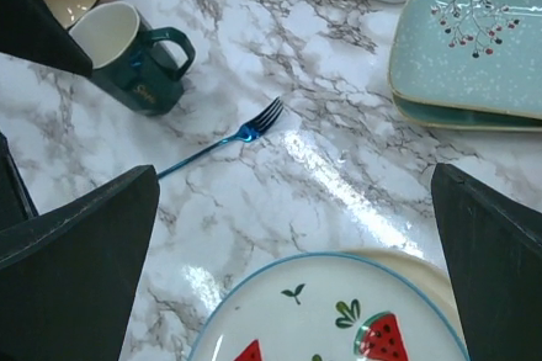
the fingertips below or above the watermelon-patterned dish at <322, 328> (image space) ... Above.
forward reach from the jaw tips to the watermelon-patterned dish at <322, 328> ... 1.9 centimeters.
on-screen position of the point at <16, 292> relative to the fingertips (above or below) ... Below.
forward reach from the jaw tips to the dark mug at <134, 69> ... 25.4 centimeters.
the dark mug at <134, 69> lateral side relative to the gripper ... Left.
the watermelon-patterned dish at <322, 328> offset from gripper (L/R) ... 1.3 centimeters right.
